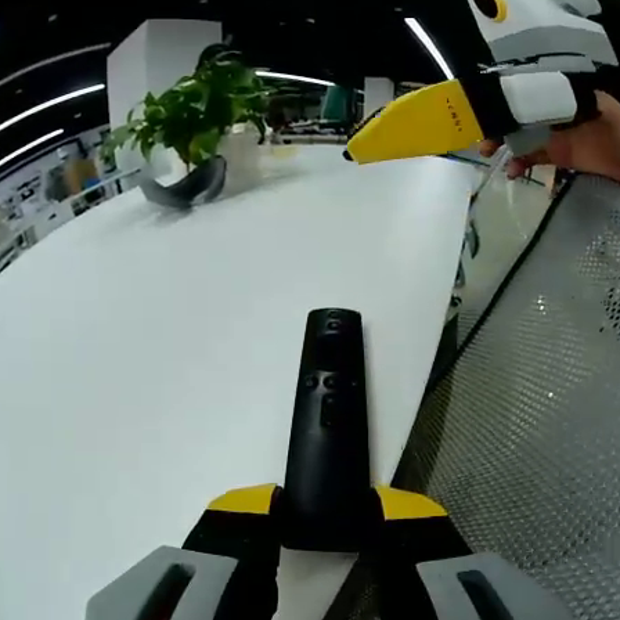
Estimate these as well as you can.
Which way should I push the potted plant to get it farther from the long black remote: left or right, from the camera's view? left
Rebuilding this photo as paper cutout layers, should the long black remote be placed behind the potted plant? no
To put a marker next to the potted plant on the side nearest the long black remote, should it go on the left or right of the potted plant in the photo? right
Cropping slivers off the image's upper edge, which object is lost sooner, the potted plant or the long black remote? the potted plant
